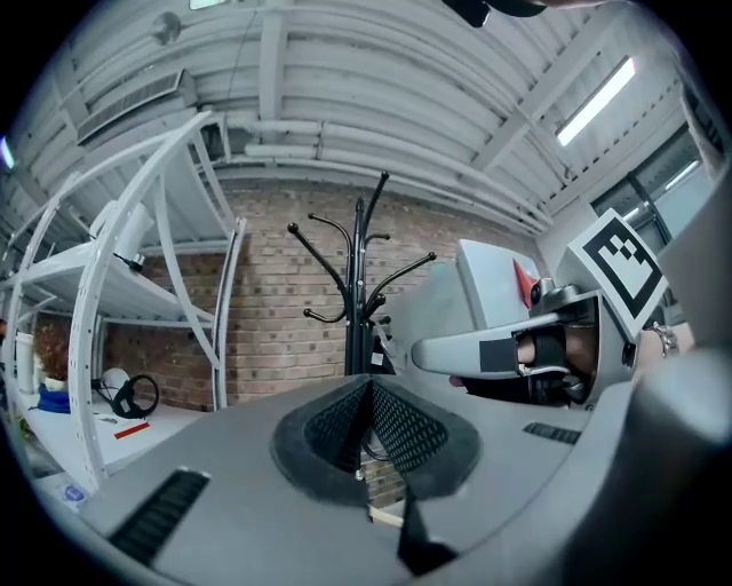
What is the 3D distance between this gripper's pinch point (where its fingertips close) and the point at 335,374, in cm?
76.3

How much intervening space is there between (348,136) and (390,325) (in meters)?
1.154

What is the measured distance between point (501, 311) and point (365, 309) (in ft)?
1.143

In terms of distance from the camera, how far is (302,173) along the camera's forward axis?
114.8 centimetres

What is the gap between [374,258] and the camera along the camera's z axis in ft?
3.508

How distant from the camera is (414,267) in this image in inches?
16.52

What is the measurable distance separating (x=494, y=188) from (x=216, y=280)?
2320mm

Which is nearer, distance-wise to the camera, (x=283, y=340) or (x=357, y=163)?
(x=283, y=340)

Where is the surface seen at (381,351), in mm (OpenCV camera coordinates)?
(35, 166, 464)

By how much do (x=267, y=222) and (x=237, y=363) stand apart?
2.646 ft

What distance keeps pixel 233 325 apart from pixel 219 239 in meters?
0.451

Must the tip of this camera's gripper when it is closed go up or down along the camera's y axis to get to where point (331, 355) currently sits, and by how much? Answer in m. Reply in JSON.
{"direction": "down", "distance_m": 0.253}

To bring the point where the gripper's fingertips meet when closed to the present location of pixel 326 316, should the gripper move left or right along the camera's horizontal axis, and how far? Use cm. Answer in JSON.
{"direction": "left", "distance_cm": 22.3}

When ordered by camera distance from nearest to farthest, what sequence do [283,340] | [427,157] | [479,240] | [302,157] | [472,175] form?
[283,340]
[302,157]
[427,157]
[472,175]
[479,240]

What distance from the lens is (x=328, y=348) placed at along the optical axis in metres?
0.805

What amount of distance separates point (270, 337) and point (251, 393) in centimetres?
27.6

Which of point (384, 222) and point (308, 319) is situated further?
point (384, 222)

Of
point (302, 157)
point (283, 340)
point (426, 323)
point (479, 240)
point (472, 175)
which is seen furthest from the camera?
point (479, 240)

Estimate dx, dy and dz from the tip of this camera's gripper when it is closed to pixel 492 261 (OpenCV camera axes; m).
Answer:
(0.349, -0.142, 0.325)

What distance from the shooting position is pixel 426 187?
4.222 feet

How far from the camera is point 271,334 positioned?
29.28 inches

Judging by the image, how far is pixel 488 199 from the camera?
4.811 ft

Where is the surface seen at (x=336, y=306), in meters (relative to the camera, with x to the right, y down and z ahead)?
(-0.168, 0.073, 0.891)

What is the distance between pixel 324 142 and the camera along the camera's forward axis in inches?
36.57

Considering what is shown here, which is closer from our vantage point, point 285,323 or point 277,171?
point 285,323

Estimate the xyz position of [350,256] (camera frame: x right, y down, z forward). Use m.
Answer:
(-0.051, -0.098, 0.469)

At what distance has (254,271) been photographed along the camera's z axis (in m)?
0.814
